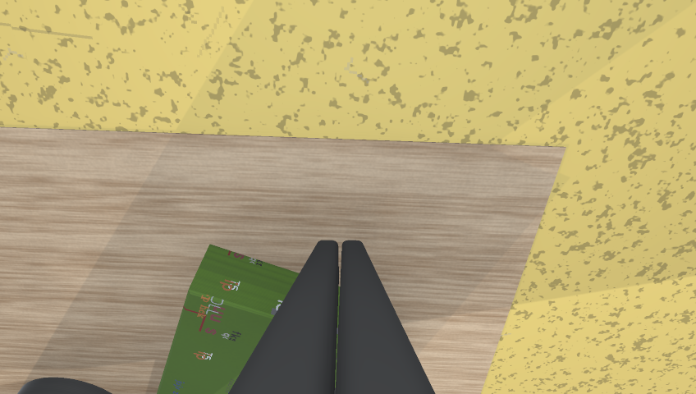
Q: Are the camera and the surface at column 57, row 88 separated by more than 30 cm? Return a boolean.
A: false
